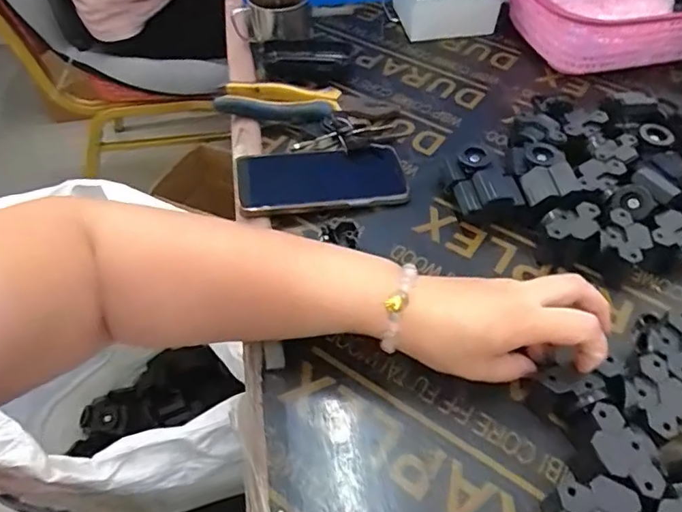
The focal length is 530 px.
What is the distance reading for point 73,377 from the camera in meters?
0.750

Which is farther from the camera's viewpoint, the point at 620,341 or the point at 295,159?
the point at 295,159

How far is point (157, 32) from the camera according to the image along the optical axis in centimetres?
97.0

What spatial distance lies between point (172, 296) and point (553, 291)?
9.94 inches

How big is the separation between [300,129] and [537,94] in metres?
0.279

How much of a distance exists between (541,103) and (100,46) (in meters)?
0.851

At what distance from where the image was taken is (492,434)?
377 millimetres

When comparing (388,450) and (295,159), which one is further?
(295,159)

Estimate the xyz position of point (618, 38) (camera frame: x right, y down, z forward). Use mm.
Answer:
(317, -248, 587)

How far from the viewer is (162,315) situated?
35.3 cm

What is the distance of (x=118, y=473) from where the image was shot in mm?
418

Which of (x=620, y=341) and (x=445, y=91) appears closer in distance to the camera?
(x=620, y=341)

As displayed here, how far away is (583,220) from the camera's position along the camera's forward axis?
1.470ft

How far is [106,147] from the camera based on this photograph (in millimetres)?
1171

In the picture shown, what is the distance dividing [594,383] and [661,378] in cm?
4.4

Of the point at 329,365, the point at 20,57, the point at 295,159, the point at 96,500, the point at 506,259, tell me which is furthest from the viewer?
the point at 20,57

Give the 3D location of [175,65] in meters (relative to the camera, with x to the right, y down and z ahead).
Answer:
(-0.329, -0.380, 1.040)

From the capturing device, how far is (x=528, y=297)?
351 mm

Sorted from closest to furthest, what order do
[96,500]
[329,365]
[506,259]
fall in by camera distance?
1. [329,365]
2. [506,259]
3. [96,500]

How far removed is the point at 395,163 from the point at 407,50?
22.1 centimetres

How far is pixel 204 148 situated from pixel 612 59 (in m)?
0.847

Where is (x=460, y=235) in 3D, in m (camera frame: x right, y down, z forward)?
(0.110, -0.020, 0.486)

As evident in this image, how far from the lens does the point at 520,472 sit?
1.191 ft
